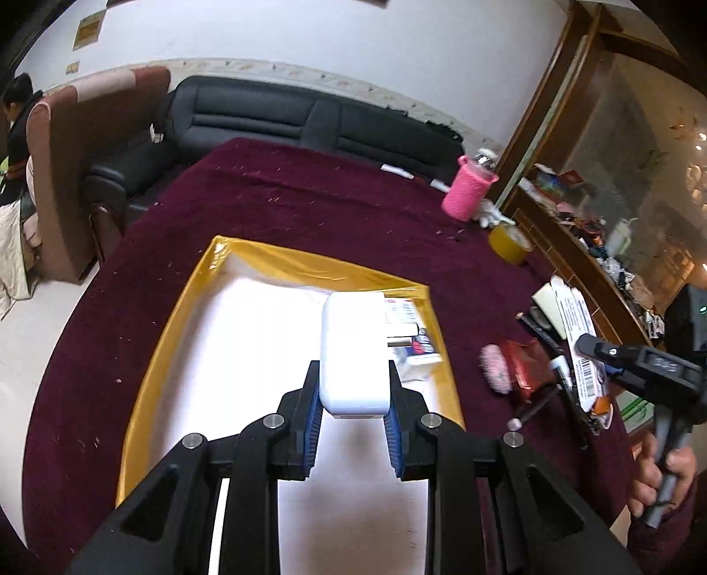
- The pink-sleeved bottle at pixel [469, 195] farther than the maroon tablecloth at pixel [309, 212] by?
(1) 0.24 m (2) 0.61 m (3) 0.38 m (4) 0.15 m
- 4
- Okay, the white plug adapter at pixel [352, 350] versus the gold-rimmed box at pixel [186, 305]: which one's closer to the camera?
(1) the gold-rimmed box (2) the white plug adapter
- 2
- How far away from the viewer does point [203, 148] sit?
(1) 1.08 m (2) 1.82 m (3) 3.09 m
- 1
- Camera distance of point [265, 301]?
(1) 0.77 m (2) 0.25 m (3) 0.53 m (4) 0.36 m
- 2
